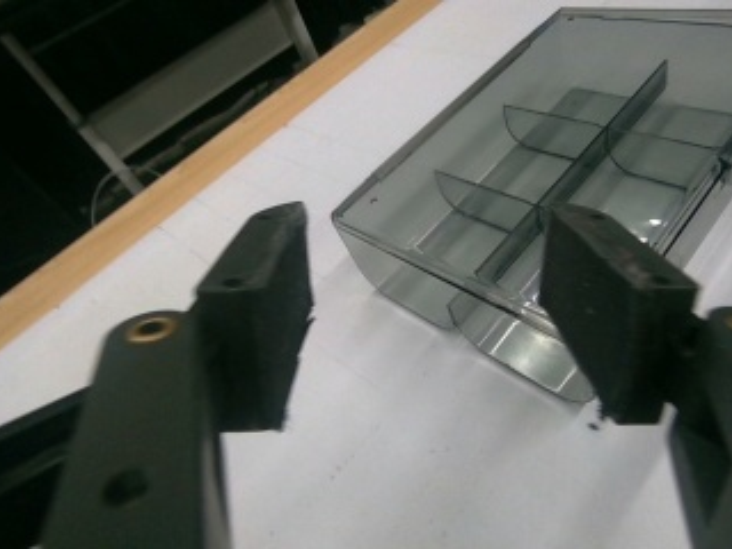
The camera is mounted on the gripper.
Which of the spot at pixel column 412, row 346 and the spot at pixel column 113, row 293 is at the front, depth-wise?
the spot at pixel column 412, row 346
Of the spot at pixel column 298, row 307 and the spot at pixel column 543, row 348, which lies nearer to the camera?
the spot at pixel column 298, row 307
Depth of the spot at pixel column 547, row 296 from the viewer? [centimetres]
11.1 cm
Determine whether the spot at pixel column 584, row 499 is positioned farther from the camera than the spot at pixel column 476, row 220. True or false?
false
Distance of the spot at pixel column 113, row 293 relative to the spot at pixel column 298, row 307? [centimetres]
25.5 cm
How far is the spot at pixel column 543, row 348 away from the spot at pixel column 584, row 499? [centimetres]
5.7 cm
